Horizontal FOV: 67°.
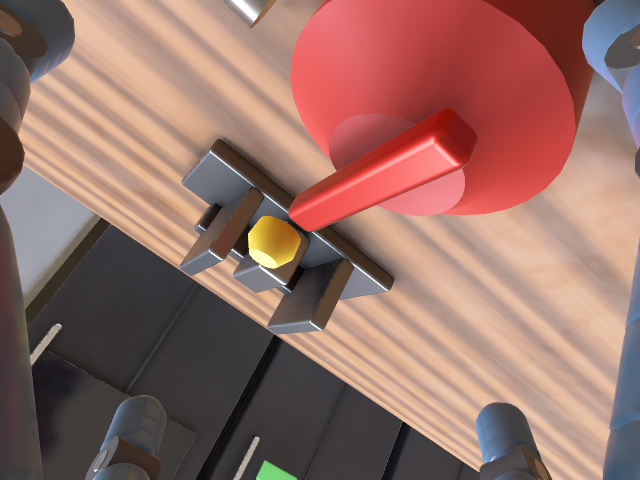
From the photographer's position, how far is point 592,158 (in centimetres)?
21.9

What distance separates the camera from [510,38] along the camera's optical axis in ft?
0.462

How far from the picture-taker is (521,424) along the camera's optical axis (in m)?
0.197

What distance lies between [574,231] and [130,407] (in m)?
0.237

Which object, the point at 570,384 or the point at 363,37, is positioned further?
the point at 570,384

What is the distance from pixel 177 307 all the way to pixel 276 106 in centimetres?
185.3

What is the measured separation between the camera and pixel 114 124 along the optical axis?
1.312ft

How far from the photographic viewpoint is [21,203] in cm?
180.3

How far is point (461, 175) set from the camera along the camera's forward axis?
0.162 m

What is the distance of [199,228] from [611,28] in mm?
326

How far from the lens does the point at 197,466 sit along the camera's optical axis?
1.930 meters

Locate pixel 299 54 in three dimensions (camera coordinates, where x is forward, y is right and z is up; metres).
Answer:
(0.183, -0.008, 0.070)

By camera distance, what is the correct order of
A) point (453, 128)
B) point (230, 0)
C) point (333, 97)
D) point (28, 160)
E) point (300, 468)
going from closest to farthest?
point (453, 128) → point (333, 97) → point (230, 0) → point (28, 160) → point (300, 468)

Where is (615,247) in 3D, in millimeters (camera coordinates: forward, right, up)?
(258, 158, -4)

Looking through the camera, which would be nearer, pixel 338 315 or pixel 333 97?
pixel 333 97

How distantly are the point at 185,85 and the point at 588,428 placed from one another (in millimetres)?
481

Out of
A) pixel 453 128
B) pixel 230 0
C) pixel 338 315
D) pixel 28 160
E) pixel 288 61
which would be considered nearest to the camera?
pixel 453 128

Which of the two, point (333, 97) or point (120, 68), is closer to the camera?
point (333, 97)

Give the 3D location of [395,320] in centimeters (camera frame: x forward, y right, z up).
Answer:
(47.1, 7.4, -7.8)

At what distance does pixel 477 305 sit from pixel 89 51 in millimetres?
335

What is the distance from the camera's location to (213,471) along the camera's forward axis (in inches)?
77.83

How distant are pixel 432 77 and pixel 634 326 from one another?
0.105 meters

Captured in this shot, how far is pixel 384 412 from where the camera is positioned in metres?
2.438
